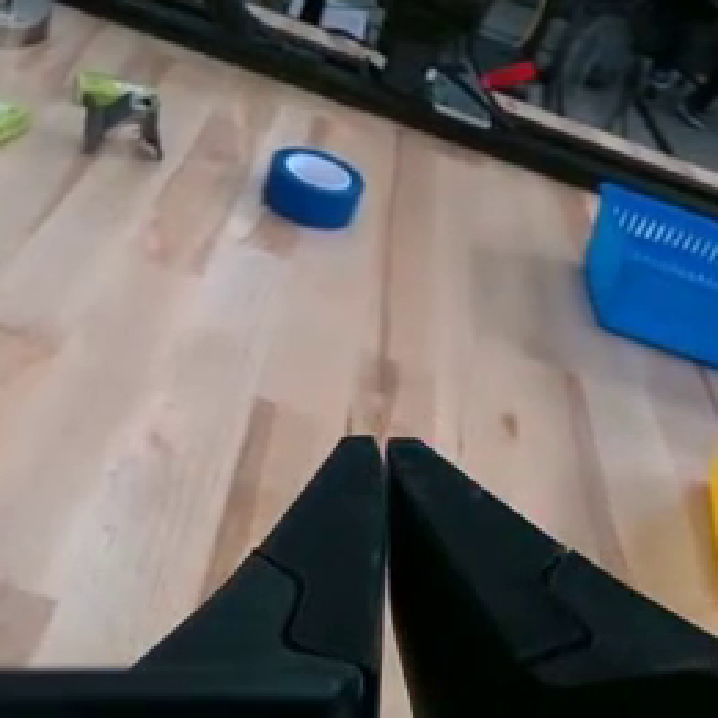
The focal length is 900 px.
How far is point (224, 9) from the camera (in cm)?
73.6
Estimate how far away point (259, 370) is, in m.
0.422
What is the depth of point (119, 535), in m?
0.319
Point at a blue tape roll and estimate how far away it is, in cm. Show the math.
Position in the image: (312, 191)
Edges: (267, 173), (356, 202)
Apparent size = sqrt((356 - 267)**2 + (202 - 173)**2) = 94 px
Physical size ~ 5.8 cm
Distance from the camera = focal length * physical size / apparent size = 900 * 5.8 / 94 = 55.5 cm
